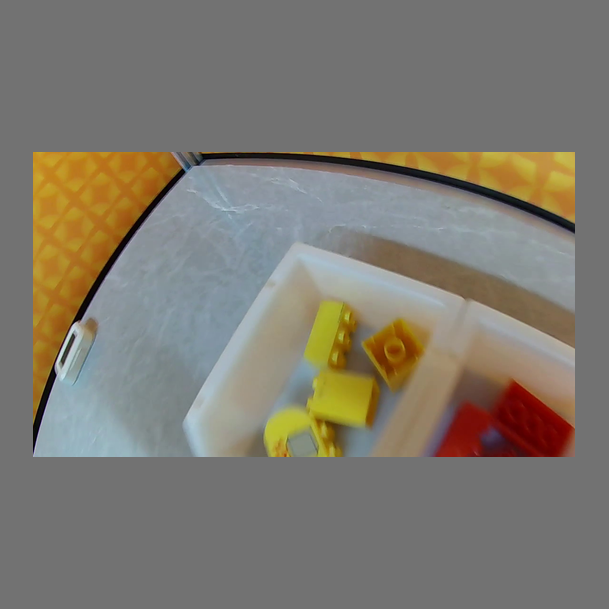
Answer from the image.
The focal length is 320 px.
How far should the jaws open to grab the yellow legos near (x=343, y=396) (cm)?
Approx. 4.4cm.
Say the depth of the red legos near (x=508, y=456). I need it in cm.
Approx. 17.0cm.
